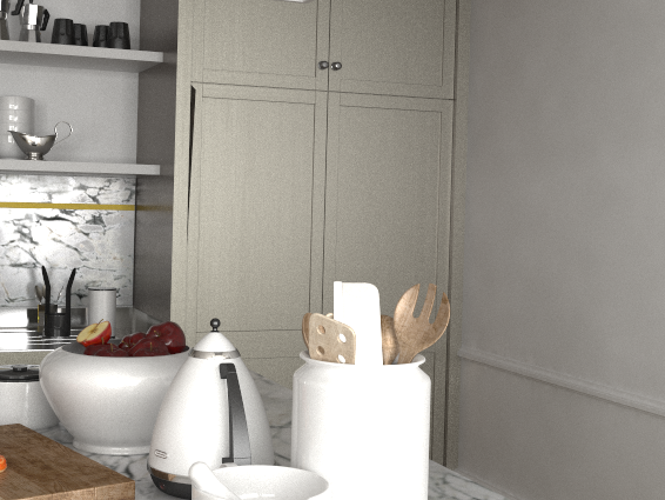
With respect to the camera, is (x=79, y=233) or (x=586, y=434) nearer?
(x=586, y=434)

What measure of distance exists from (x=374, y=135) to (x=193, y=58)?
681mm

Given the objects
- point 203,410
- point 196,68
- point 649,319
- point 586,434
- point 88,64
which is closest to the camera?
point 203,410

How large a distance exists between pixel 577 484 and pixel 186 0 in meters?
1.88

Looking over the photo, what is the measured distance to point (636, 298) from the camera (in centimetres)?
285

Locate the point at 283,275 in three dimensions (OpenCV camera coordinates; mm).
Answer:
(-162, 85, 3442)

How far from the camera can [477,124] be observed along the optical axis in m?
3.59

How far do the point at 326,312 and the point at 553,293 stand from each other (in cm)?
76

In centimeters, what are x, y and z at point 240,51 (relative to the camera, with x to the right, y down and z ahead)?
(-30, -64, 334)

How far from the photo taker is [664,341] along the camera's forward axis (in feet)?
9.04

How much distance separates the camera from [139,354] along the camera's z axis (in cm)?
161

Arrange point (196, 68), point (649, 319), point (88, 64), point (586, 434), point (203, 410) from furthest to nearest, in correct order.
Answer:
point (88, 64) → point (196, 68) → point (586, 434) → point (649, 319) → point (203, 410)

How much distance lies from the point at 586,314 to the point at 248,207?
3.63 ft

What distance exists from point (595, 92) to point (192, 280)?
1355 millimetres

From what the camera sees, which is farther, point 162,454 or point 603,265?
point 603,265

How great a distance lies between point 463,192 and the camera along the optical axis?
3.66 metres

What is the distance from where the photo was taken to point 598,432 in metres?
3.00

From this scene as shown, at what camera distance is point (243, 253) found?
3.38 meters

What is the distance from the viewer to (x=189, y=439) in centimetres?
138

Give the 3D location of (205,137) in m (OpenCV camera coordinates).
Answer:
(-0.41, -0.36, 3.31)

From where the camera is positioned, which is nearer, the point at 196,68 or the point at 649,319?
the point at 649,319

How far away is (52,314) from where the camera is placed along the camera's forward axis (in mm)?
3465

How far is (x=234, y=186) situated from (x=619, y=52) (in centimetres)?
125
